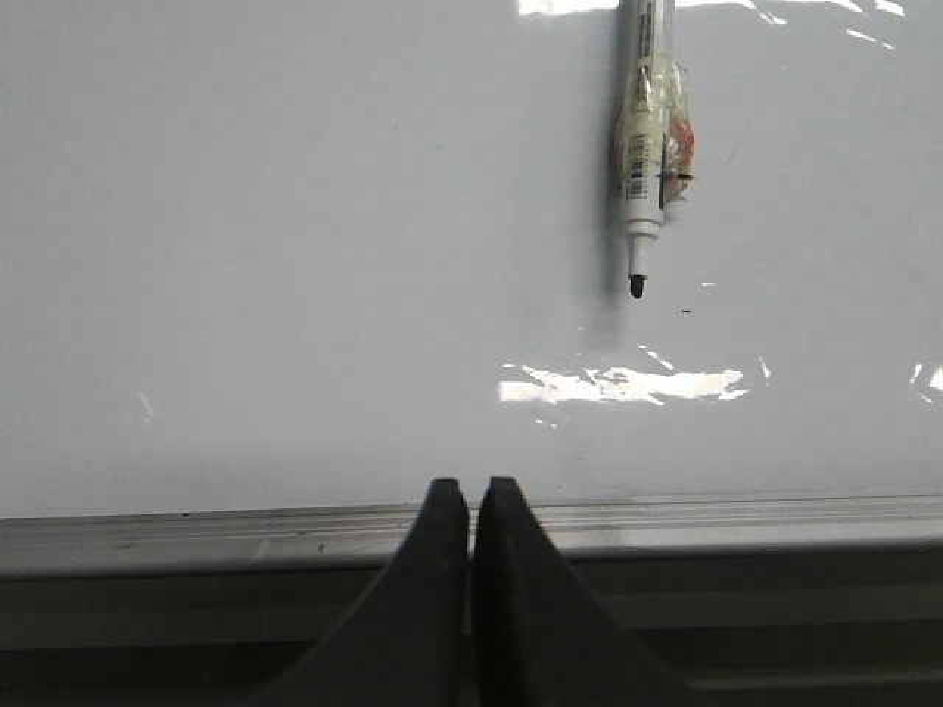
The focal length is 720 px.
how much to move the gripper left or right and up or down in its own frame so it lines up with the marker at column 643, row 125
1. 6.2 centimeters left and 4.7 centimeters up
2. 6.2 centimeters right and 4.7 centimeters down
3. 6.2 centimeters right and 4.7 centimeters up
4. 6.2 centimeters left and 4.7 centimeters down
3
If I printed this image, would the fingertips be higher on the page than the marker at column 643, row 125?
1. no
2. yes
1
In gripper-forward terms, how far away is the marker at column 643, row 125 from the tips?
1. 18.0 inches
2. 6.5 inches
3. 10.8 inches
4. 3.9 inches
2
